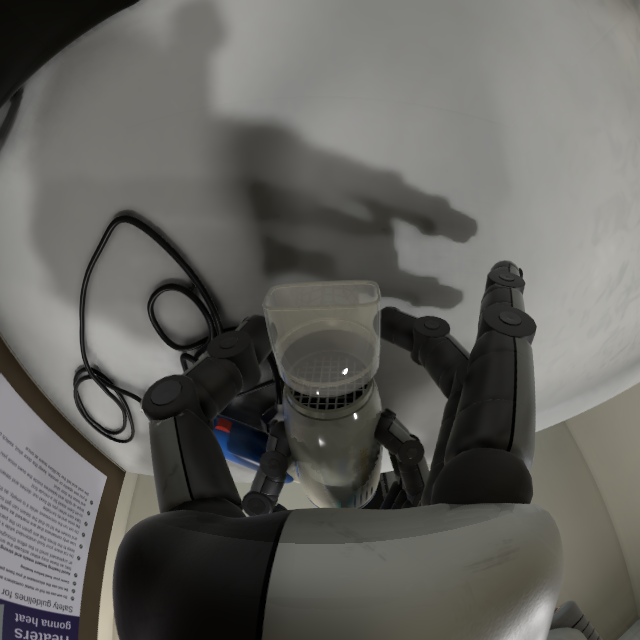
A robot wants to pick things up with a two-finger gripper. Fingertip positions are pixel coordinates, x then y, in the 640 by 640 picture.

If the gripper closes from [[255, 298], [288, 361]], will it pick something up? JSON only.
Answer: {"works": false, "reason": "finger_hits_object"}

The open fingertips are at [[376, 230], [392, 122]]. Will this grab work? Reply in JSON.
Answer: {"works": false, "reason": "misses"}

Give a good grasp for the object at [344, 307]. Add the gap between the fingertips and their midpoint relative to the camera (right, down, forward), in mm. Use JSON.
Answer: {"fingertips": [[315, 257], [323, 323]], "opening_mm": 38, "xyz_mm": [0, -13, 137]}

